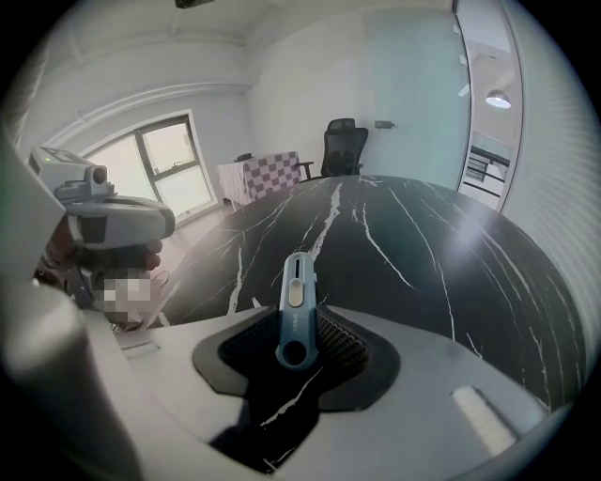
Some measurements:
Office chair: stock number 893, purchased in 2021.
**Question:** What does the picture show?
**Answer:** A gripper holds a blue utility-knife-like object over a dark table in a white room with an office chair and a window.

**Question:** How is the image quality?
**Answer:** Slightly soft, with fisheye distortion

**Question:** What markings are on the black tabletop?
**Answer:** It has white, marble-like veins running across it.

**Question:** Tell me the distance between the camera and the spot at pixel column 226, row 195. Use meters.
**Answer:** The depth is 1.77 meters.

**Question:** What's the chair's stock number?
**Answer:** 893

